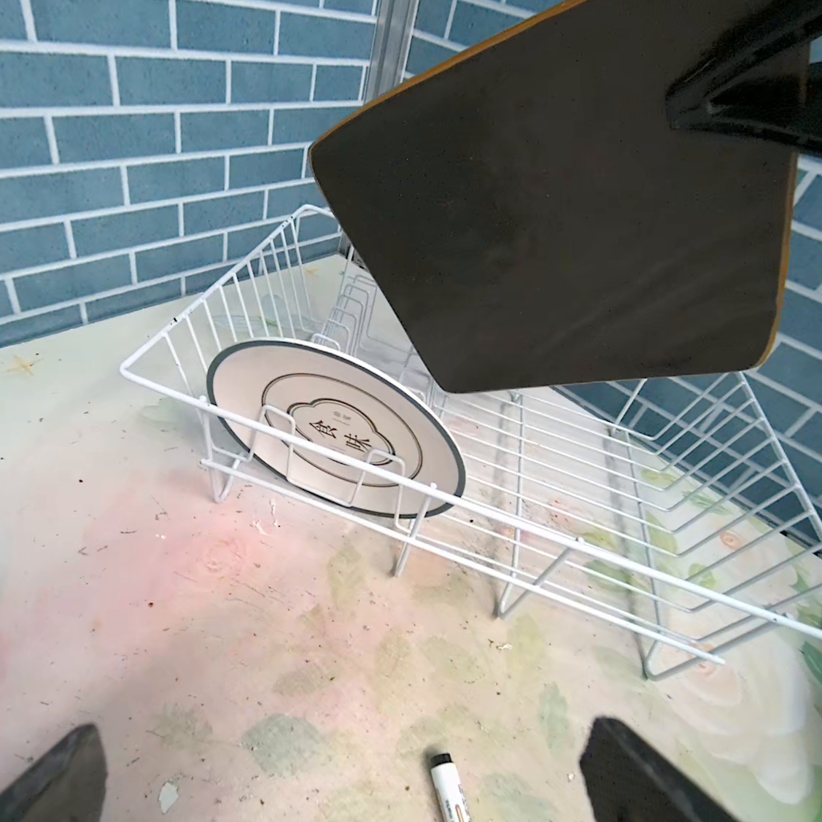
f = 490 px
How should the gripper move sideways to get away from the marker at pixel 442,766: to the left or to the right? left
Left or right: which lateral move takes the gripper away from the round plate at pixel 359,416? left
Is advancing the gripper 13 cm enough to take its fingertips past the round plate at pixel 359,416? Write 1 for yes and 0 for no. 0
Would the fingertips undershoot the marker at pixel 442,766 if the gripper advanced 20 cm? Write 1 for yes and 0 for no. 0
